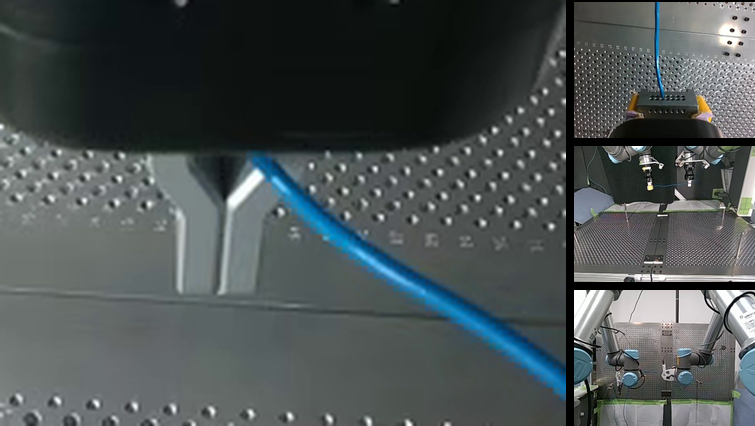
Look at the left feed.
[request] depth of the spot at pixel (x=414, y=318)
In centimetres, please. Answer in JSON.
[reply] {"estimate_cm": 55.2}
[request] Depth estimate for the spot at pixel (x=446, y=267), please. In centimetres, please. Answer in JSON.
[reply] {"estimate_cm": 57.9}
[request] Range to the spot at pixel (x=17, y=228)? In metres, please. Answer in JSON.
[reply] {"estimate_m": 0.557}
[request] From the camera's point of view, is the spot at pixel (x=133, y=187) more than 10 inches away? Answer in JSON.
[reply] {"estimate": true}
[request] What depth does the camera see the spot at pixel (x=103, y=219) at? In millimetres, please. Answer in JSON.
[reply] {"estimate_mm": 570}
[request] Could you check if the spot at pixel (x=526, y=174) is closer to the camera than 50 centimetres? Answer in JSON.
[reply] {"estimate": false}
